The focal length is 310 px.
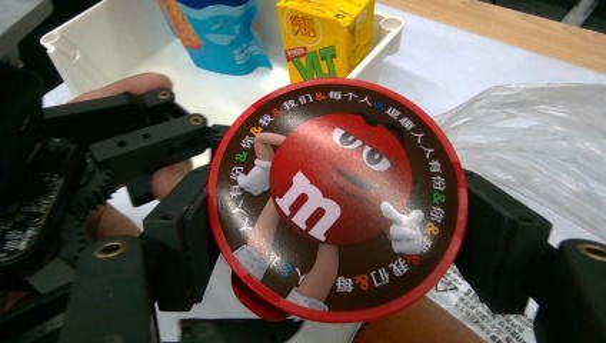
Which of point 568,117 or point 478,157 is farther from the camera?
point 478,157

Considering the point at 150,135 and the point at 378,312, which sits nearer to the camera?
the point at 378,312

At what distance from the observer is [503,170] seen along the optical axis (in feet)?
0.781

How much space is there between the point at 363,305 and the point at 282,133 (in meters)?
0.048

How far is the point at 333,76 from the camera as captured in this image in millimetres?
253

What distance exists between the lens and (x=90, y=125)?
13.2 cm

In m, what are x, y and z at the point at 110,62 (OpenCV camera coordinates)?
(-0.222, -0.128, 0.357)

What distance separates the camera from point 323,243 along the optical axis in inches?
2.97

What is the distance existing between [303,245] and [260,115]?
3.8cm

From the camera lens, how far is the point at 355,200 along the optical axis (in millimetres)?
78

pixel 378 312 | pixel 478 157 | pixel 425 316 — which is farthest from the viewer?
pixel 478 157

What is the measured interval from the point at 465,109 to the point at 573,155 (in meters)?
0.092

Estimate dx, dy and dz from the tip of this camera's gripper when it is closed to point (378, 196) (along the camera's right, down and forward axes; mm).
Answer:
(10, -2, -34)

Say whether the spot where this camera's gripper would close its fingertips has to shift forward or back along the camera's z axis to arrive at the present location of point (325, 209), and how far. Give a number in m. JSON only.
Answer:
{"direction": "back", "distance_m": 0.034}

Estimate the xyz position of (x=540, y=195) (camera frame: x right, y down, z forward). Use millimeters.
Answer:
(181, 17, 232)

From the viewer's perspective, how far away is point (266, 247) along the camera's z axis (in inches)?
2.98

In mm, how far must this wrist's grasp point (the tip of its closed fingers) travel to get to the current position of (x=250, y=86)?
262

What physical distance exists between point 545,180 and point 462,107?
10.4 cm

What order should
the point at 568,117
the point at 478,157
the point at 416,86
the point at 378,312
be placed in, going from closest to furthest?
1. the point at 378,312
2. the point at 568,117
3. the point at 478,157
4. the point at 416,86

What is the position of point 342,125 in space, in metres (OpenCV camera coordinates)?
(0.011, -0.013, 0.085)

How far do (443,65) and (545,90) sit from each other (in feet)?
0.583

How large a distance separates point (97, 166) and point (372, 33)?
8.52 inches

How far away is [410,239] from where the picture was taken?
0.075m

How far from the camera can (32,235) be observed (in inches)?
3.85

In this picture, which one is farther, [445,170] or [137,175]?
[137,175]

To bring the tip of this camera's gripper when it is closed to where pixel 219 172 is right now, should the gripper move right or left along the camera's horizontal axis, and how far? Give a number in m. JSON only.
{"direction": "left", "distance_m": 0.031}

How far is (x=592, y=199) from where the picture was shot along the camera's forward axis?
21.3cm
